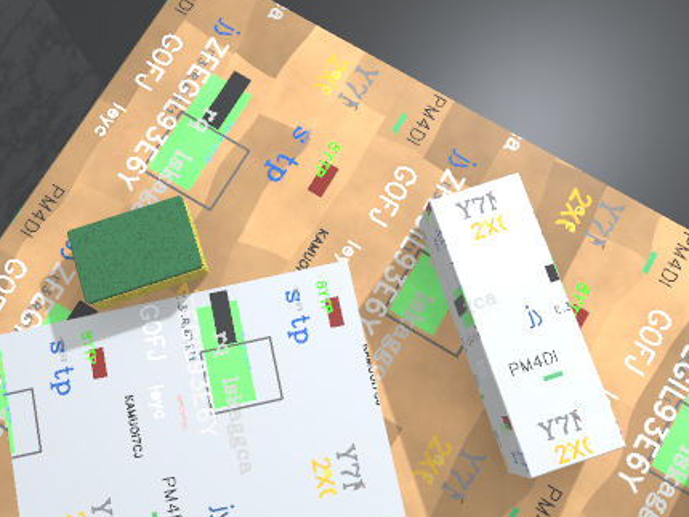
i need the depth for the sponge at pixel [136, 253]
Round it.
60cm
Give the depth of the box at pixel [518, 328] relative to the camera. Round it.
56cm
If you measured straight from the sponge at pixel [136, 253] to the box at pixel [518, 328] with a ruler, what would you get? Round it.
30cm
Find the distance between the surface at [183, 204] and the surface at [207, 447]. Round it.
20cm
